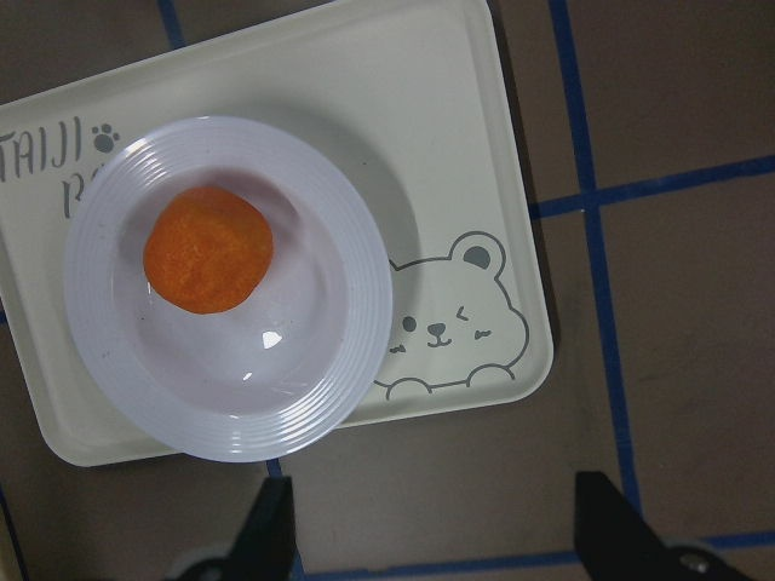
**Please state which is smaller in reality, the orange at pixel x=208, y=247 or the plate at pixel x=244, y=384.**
the orange

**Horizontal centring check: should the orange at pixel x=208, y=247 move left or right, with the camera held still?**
right

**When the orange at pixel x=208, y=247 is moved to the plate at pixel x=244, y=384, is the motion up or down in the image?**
down

